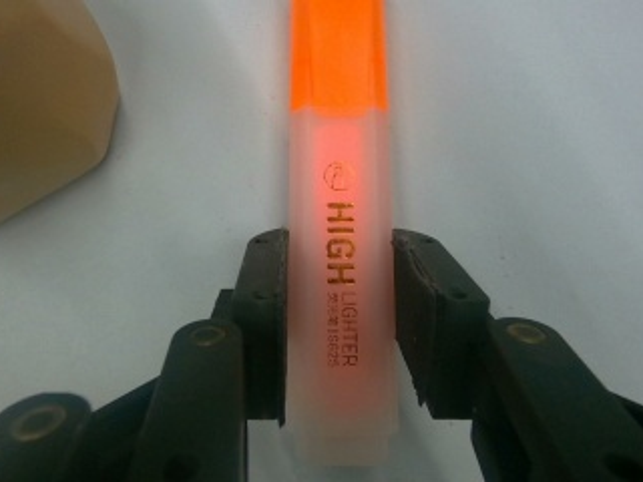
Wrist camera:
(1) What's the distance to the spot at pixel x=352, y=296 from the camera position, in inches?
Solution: 3 inches
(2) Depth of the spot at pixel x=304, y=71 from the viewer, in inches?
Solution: 4 inches
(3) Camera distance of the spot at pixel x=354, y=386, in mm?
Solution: 84 millimeters
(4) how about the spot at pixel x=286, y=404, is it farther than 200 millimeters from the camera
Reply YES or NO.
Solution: NO
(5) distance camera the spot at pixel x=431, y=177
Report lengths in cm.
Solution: 12 centimeters
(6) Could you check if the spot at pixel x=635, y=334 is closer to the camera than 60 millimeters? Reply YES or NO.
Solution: NO
